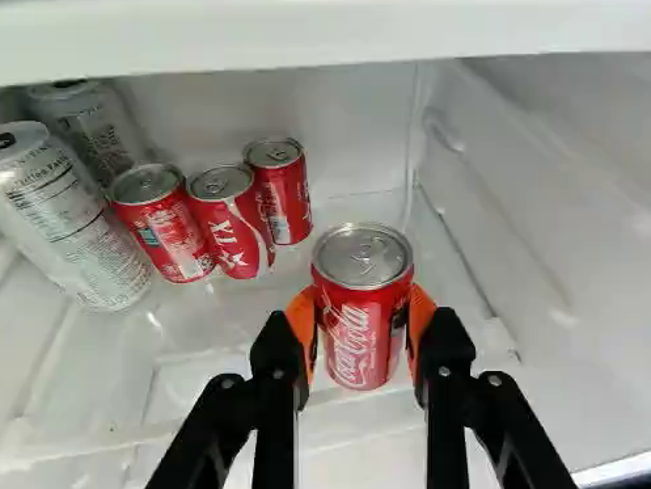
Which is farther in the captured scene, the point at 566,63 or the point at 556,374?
the point at 556,374

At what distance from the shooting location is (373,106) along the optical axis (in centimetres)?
35.0

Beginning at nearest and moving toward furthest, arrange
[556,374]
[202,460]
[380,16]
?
1. [380,16]
2. [202,460]
3. [556,374]

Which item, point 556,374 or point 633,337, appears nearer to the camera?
point 633,337

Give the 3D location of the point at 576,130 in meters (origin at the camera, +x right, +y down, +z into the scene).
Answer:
(0.147, -0.067, 0.166)

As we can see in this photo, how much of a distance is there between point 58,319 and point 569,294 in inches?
16.35

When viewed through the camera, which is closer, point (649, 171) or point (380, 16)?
point (380, 16)

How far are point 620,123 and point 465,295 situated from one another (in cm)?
21.1

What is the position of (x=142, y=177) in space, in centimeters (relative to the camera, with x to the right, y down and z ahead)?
(-15.1, -5.6, 27.7)

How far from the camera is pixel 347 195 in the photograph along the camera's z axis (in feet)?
1.419

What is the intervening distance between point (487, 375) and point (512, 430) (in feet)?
0.086

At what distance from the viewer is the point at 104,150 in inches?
11.82

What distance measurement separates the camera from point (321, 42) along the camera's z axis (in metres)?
0.076

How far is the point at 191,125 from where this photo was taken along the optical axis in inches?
13.42

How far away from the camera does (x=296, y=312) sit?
0.149 meters

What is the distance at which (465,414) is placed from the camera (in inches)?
4.28

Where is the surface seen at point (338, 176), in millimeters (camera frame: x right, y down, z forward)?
(18, -89, 409)

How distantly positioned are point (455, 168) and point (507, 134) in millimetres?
91

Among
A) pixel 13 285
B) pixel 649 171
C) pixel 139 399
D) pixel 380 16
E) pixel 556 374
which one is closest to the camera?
pixel 380 16

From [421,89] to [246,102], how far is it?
0.190 metres

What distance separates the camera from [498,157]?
243 mm

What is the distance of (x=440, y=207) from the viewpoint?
14.41 inches

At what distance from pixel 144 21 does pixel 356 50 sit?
0.047 meters
